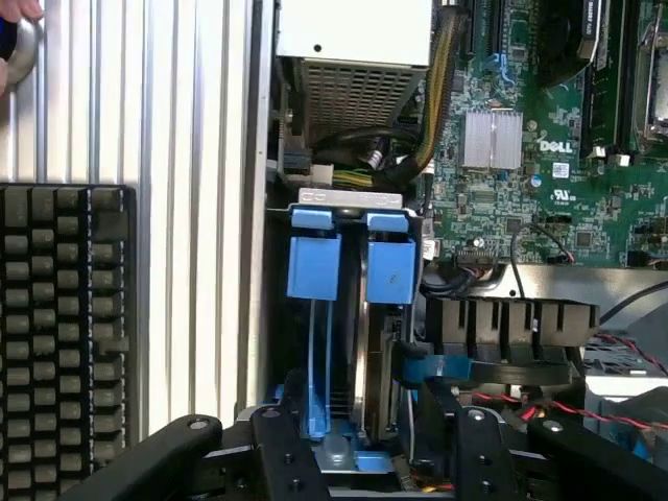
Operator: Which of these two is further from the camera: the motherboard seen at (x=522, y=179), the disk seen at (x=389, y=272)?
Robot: The motherboard
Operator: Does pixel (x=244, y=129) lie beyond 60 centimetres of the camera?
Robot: No
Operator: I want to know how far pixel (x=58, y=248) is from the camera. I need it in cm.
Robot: Approx. 29.0 centimetres
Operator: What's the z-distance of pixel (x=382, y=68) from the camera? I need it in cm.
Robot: Approx. 16.9 centimetres
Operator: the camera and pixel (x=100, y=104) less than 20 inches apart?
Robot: Yes
